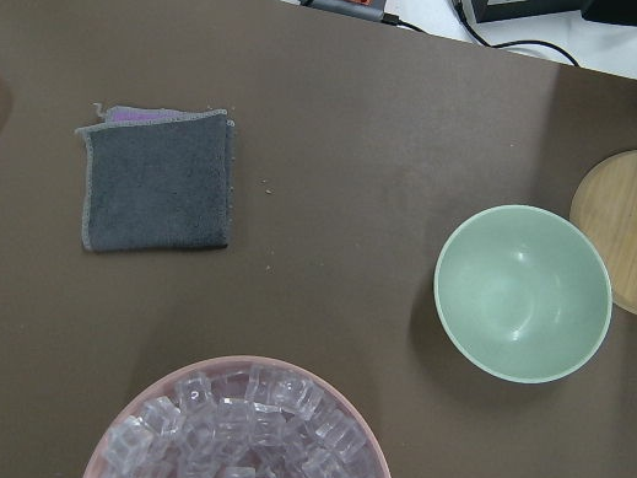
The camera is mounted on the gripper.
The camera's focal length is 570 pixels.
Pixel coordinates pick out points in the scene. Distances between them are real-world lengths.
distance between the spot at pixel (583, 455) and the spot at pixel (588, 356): 0.095m
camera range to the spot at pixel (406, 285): 0.484m
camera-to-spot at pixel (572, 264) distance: 0.444m
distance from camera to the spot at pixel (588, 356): 0.411m
